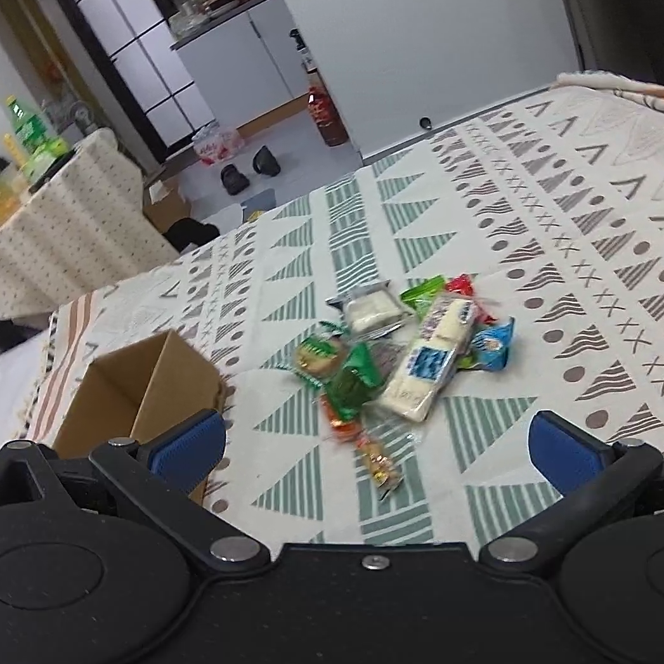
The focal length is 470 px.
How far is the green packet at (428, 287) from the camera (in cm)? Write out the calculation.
True size ≈ 4.3 cm
Endpoints: (410, 308), (440, 275)
Apparent size = √((440 - 410)² + (308 - 275)²) = 45 px
Distance from the camera = focal length · true size / apparent size = 470 · 4.3 / 45 = 44.9 cm
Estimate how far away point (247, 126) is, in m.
2.713
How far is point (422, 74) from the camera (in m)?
1.563
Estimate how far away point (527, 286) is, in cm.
43.1
